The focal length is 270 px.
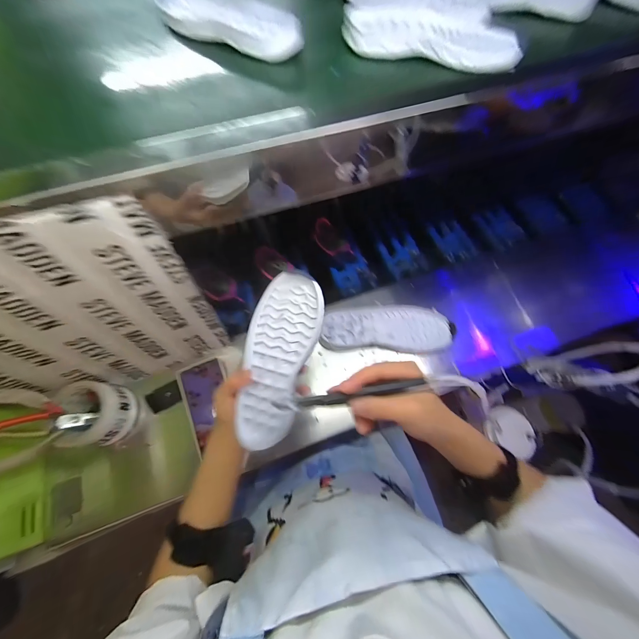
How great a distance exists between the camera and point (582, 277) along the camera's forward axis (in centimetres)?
107.6

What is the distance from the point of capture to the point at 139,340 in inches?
17.12

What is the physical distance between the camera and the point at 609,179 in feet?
2.619

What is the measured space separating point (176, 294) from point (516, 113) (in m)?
1.130

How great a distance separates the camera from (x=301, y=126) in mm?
278

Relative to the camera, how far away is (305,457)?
57.5 cm

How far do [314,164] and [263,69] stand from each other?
52.4cm

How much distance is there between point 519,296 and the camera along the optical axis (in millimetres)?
1370

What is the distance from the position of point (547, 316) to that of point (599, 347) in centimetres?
115.4

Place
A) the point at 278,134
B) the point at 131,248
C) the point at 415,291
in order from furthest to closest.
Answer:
the point at 415,291, the point at 131,248, the point at 278,134

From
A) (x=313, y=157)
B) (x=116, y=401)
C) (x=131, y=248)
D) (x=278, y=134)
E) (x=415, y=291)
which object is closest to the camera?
(x=278, y=134)

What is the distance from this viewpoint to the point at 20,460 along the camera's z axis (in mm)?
405

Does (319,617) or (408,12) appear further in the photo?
(408,12)

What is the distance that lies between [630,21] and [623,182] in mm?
511

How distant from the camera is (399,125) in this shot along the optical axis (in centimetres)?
66.3

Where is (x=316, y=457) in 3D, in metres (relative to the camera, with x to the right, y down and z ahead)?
(-0.006, 0.281, 0.559)

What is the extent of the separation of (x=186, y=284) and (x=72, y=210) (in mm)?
142

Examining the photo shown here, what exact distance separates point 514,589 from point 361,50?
0.563 meters

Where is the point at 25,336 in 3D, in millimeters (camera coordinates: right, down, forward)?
(-384, 23, 357)

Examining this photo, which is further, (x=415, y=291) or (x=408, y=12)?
(x=415, y=291)

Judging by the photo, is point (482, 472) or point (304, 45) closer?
point (482, 472)

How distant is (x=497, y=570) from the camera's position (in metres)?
0.216

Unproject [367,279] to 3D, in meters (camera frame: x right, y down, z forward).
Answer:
(0.115, -0.097, 0.660)
